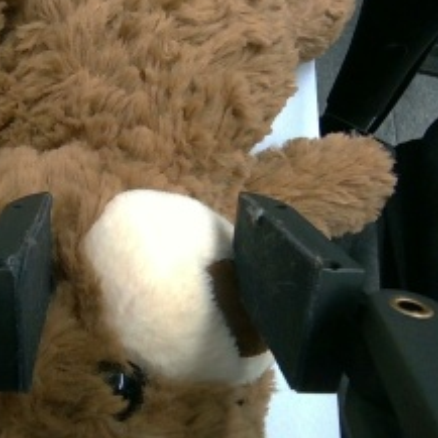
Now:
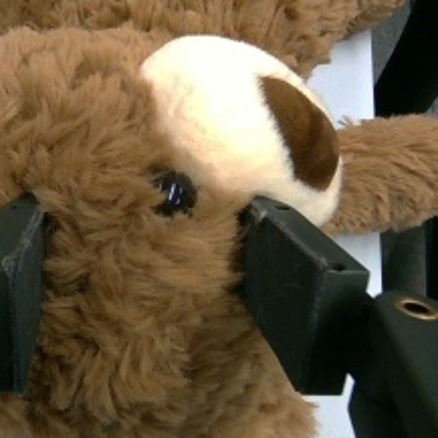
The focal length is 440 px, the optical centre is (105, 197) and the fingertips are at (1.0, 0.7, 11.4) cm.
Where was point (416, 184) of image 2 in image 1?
[350, 213]
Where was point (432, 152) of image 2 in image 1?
[359, 185]
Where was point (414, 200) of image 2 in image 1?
[350, 224]
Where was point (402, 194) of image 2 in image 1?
[339, 223]
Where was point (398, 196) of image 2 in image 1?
[336, 225]
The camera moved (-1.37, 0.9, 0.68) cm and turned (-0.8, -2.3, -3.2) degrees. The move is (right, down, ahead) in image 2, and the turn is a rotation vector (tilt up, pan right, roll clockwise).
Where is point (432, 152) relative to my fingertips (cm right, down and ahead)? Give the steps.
Same point in image 1: (359, 185)
Lens distortion: small
With the camera's turn undone = (359, 185) rotated by (0.8, 2.3, 3.2) degrees = (384, 194)
Disparity in x = 384 - 432 = -48 px
Pixels from centre = 384 - 105 = 279 px
Depth = (focal length · move right - pixels from centre · move ahead) / disparity = (440 · (-1.37) - 279 · 0.68) / (-48) = (-602.8 - 189.72) / (-48) = -792.52 / (-48) = 16.5 cm
Right of the camera ≈ 12.5 cm
Down from the camera ≈ -1.7 cm
From the fingertips = (right, down, depth) - fingertips = (12.5, -1.7, 16.5) - (1.0, 0.7, 11.4) = (11.5, -2.4, 5.1) cm
If I closed now, would that point be between the fingertips? no
